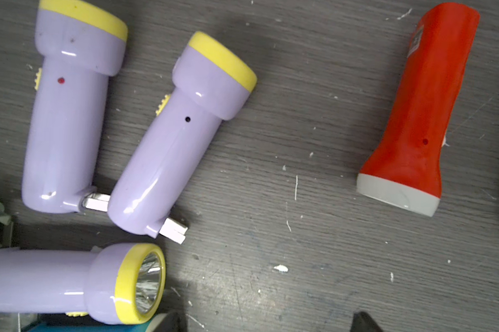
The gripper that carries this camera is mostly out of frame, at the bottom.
**left/right + up/down from the gripper axis to the red flashlight @ x=400, y=173
Answer in centimetres. Use signs: + is right and up.**
(+7.2, +1.3)

**Tell me whether the jaws would still fall short of the red flashlight @ x=400, y=173 once pushed 6 cm along their axis. (yes/no)**
Yes.

